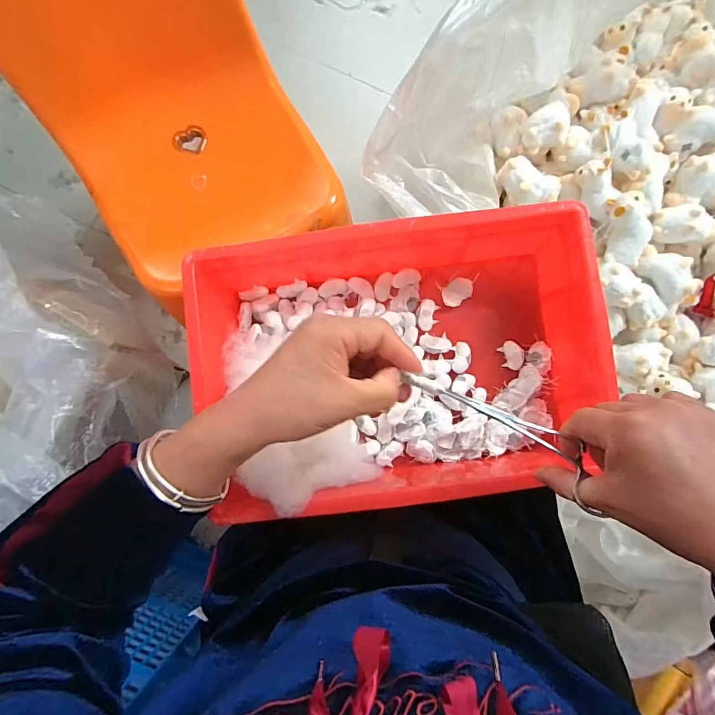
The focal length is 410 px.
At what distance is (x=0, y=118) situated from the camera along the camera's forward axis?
3.073 feet

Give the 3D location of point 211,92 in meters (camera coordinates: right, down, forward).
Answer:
(-0.211, -0.388, 0.638)

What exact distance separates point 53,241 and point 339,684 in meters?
0.729

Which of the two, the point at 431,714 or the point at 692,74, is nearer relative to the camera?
the point at 431,714

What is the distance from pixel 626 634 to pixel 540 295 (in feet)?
1.947

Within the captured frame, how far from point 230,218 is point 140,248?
131 millimetres

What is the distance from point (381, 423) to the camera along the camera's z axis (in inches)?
17.05

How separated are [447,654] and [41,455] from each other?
0.536 metres

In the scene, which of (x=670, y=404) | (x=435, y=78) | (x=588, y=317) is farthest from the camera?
(x=435, y=78)

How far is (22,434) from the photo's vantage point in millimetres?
573

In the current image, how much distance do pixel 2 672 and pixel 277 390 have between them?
0.216 metres

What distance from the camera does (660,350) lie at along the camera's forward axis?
759 millimetres

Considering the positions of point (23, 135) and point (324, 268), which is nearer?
point (324, 268)

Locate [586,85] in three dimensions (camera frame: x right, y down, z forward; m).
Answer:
(0.441, -0.519, 0.781)

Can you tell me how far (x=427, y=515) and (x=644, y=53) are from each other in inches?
41.30

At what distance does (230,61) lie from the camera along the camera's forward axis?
24.36 inches

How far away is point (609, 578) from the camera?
0.689m

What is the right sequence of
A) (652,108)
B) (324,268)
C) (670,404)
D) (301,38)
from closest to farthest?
(670,404) < (324,268) < (652,108) < (301,38)

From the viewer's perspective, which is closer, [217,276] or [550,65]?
[217,276]

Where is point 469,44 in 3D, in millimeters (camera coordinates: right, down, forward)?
(154, -424, 567)

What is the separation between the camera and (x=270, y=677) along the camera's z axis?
10.21 inches

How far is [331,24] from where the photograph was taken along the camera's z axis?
1.061 meters

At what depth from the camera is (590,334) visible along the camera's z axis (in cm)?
36.3
